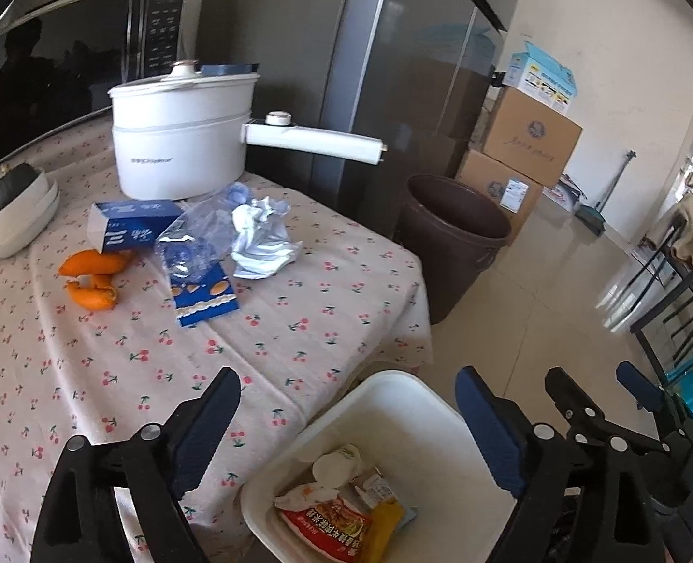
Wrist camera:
**Please report the distance between the lens and the white electric pot near (180, 137). Report lengths in centimeters.**
29.9 cm

**Which object lies further away from the lens, the red noodle packet near (323, 523) or the blue printed wrapper near (202, 277)?**
The red noodle packet

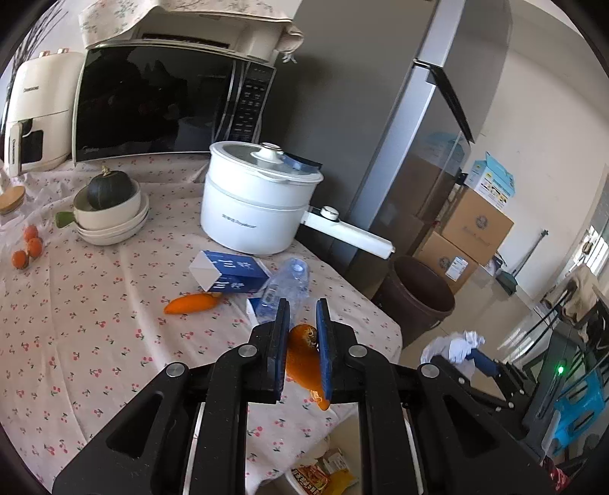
**Please report the distance between the lens and the white pot near (259, 205). Report lengths in centimeters.**
39.0 cm

**Which object lies further away from the lens, the surface at (301, 358) or the surface at (474, 307)?**
The surface at (474, 307)

